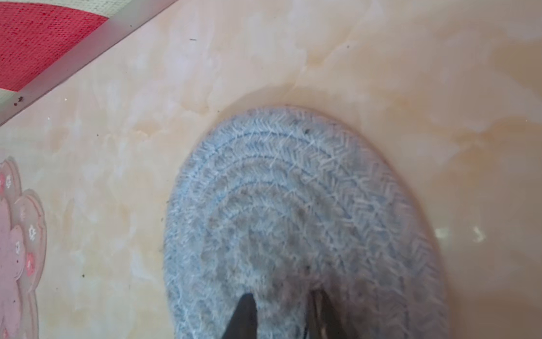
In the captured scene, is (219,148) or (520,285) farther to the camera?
(219,148)

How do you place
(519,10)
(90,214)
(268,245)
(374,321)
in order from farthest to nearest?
(90,214)
(268,245)
(374,321)
(519,10)

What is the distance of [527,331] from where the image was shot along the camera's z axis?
3.01 inches

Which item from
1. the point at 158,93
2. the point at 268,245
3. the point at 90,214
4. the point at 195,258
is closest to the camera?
the point at 268,245

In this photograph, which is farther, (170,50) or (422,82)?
(170,50)

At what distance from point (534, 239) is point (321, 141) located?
0.056 metres

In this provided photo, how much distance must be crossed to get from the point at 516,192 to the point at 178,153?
0.409ft

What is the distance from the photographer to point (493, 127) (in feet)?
0.252

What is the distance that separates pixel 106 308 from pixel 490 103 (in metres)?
0.199

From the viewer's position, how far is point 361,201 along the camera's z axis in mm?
92

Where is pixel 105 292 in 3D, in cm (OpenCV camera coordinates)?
(-9.0, 6.1, 19.1)

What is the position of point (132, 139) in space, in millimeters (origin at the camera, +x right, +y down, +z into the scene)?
(-73, -16, 173)

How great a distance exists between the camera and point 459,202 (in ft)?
0.271

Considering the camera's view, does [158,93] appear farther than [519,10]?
Yes

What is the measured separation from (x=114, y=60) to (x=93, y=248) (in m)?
0.102

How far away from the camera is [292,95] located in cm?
11.2

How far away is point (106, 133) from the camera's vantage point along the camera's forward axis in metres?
0.189

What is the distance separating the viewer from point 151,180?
163 millimetres

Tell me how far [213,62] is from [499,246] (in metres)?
0.114

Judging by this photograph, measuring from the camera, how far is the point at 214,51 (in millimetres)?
134

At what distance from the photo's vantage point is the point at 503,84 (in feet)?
0.246

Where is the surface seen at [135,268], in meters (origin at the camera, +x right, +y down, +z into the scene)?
(-0.067, 0.045, 0.173)
